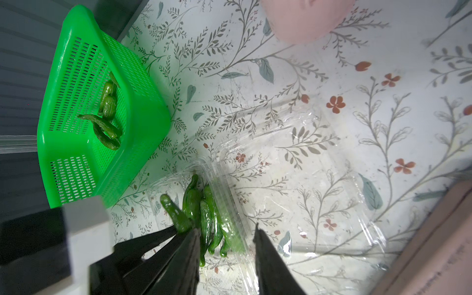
Q: Compared with the jaws, is the container near (256, 191) on the left or the right?
A: right
Q: How far should the end effector advance along its axis to be level with the container near (256, 191)? [mm] Number only.
A: 117
